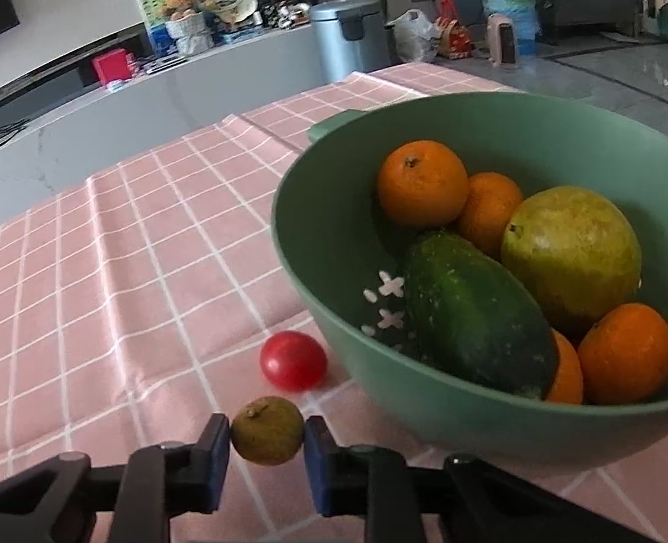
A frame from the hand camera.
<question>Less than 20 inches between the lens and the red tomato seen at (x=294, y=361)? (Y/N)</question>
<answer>Y</answer>
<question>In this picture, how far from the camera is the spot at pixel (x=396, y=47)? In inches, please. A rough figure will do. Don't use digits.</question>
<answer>Seventy-five inches</answer>
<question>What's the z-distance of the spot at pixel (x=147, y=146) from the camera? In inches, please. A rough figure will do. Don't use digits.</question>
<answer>Sixty inches</answer>
